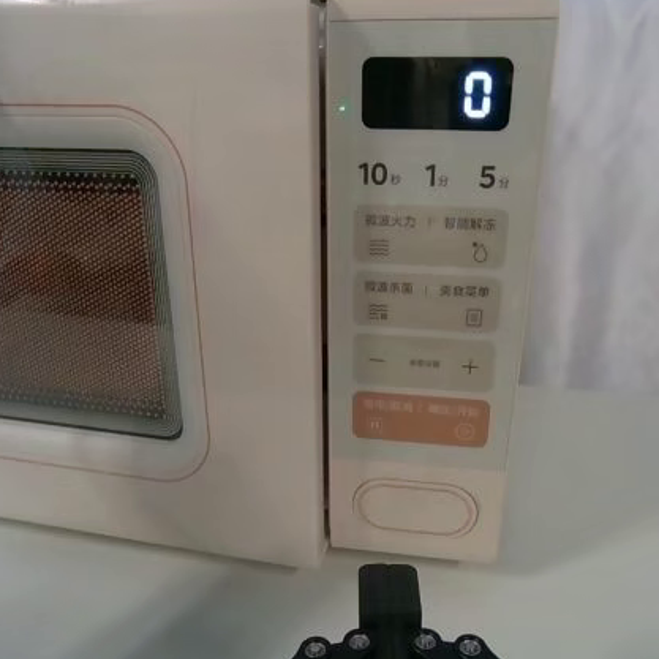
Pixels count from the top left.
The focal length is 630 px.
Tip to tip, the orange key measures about 59 millimeters.
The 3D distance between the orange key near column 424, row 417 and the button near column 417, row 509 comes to 48 millimeters.
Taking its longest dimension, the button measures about 58 millimeters.
